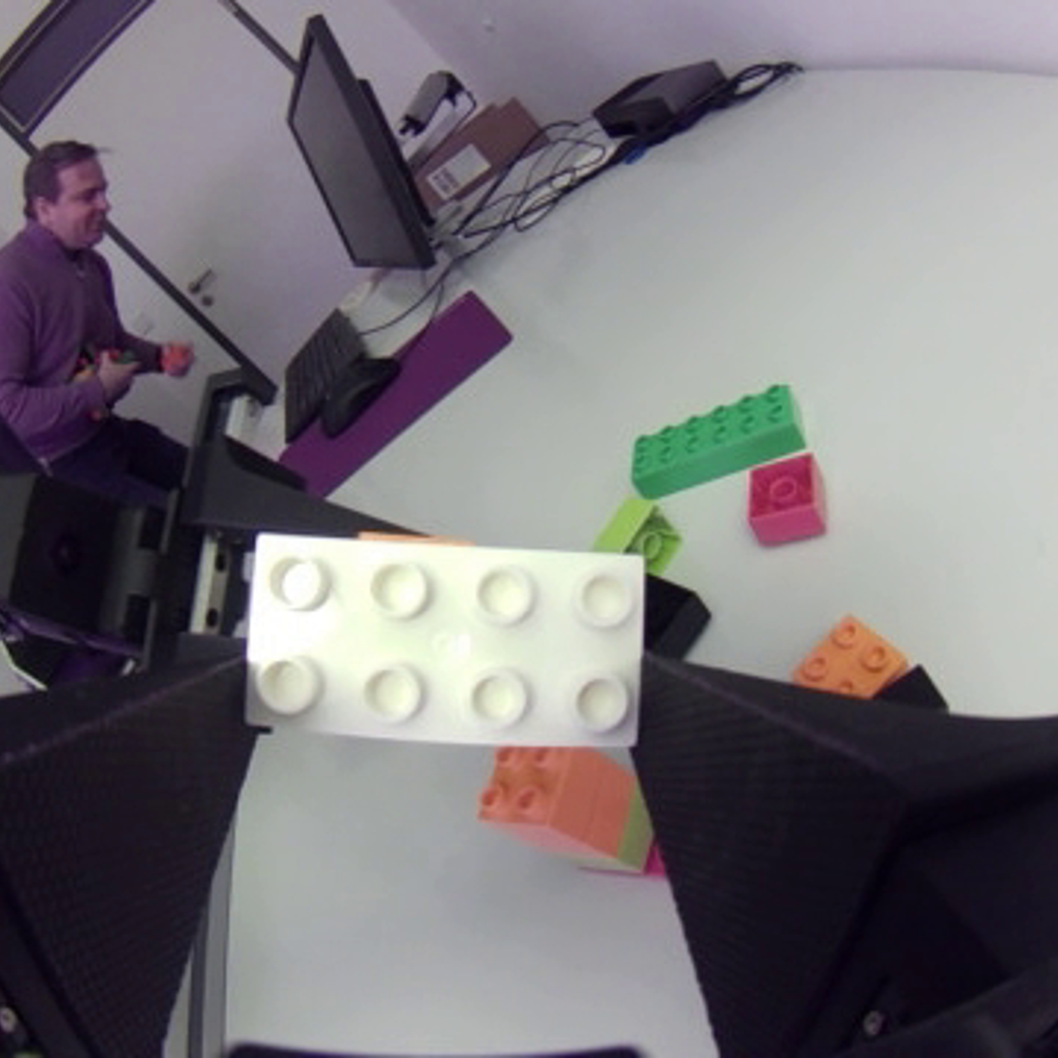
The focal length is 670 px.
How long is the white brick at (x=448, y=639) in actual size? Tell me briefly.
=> End to end, the white brick at (x=448, y=639) spans about 7.0 cm.
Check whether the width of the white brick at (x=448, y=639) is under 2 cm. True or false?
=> False.
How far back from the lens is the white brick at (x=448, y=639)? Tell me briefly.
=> The white brick at (x=448, y=639) appears at a camera distance of 11.3 cm.
